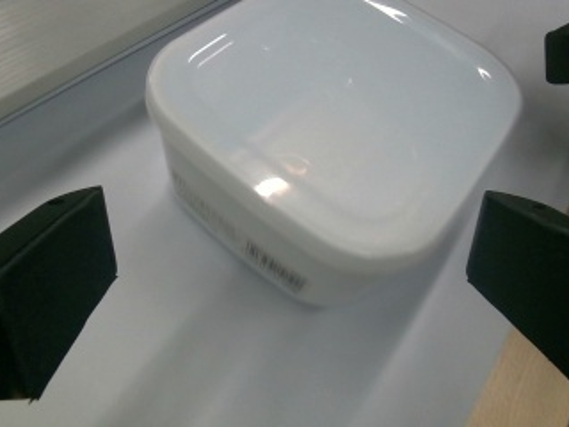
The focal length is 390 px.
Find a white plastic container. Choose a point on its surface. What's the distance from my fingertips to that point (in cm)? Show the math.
Where the fingertips would meet: at (300, 235), depth ≈ 11.2 cm
White plastic container: at (335, 111), depth ≈ 13.2 cm
Forward = object depth - fingertip depth = 13.2 - 11.2 = 2.0 cm
Right of the fingertips ≈ 1.4 cm
Down from the fingertips ≈ -4.1 cm
Straight-line distance = sqrt(forward^2 + right^2 + down^2) = sqrt(2.0^2 + 1.4^2 + (-4.1)^2) = 4.8 cm
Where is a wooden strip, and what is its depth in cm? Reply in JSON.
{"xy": [527, 397], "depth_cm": 15.8}
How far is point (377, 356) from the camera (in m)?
0.155
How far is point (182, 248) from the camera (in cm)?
16.7
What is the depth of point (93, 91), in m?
0.204
